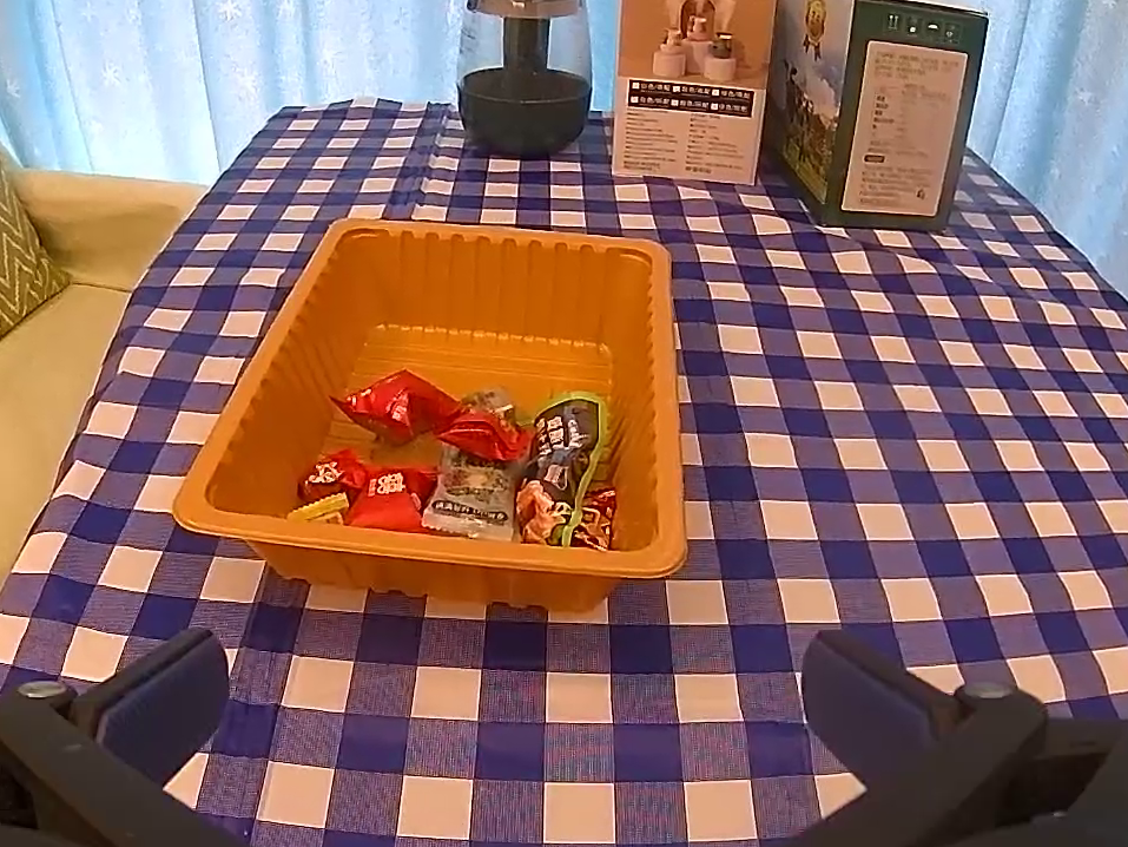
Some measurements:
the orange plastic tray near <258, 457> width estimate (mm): 217
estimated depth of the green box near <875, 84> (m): 0.63
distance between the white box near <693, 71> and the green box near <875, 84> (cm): 16
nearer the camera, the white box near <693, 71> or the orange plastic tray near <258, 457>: orange plastic tray
